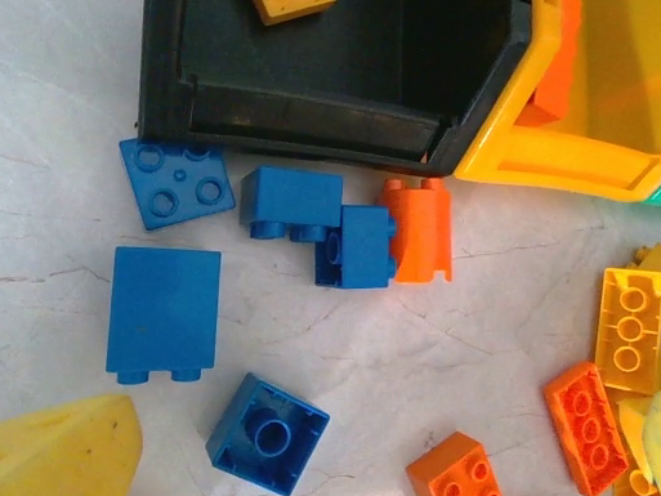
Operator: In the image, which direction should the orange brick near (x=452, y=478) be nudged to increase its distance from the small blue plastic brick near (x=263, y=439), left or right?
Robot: Right
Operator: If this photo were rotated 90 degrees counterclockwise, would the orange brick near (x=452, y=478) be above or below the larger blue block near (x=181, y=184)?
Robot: Above
